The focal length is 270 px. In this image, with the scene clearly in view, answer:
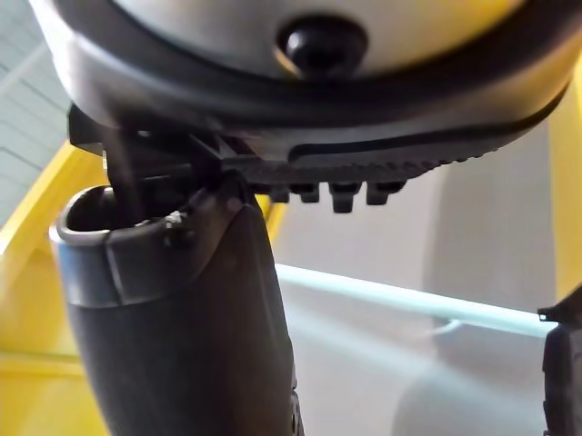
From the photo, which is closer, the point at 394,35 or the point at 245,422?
the point at 394,35

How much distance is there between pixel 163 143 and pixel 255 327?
0.050 meters

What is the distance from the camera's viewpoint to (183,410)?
0.061 m

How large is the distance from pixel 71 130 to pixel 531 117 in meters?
0.106

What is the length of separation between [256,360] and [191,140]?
0.056 meters

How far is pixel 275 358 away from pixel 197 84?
70 millimetres

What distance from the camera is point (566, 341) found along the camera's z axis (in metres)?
0.186

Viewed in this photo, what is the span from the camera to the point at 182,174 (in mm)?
62

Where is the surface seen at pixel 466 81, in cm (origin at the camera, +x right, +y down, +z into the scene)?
(3.3, -2.8, 5.3)

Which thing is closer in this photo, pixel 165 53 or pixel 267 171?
pixel 165 53

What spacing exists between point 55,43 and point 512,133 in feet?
0.319

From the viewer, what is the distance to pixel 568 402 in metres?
0.196

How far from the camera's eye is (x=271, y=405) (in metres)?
0.076

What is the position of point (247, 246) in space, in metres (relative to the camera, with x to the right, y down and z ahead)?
(-0.013, 0.006, 0.071)

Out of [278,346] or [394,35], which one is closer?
[394,35]

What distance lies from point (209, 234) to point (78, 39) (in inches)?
1.66

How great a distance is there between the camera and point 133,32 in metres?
0.049

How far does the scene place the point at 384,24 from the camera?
0.150 ft

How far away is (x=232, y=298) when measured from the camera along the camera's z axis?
63 mm

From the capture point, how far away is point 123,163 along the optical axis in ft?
0.198

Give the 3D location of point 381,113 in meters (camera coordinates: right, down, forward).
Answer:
(0.017, -0.023, 0.057)
